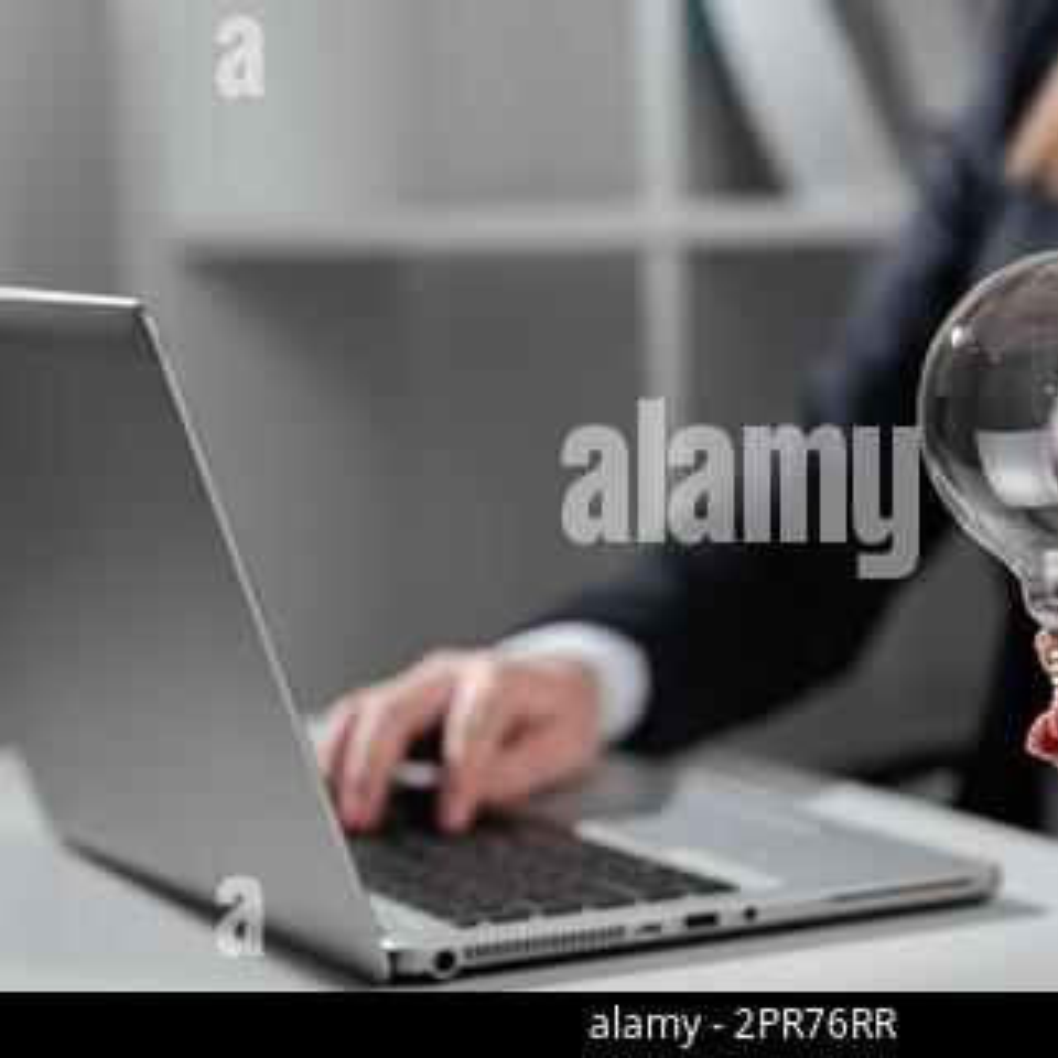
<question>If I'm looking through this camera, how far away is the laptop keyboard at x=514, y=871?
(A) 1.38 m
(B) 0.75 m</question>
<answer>A</answer>
